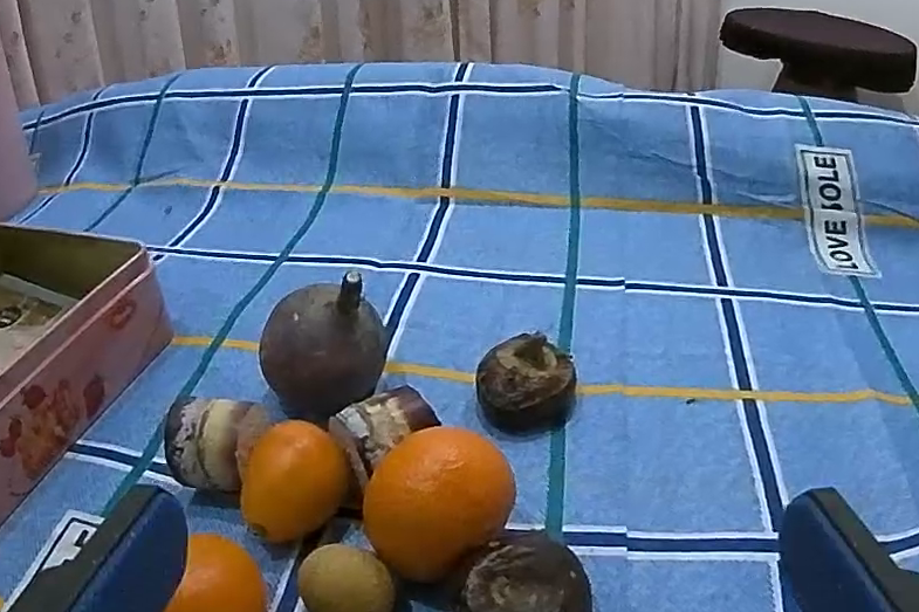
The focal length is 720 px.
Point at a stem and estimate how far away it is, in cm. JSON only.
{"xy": [349, 295], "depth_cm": 25.5}
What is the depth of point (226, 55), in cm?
120.9
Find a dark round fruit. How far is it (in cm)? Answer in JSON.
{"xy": [522, 600], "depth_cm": 17.7}
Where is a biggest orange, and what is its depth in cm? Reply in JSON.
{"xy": [440, 501], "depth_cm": 19.0}
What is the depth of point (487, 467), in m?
0.197
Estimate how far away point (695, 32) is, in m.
2.280
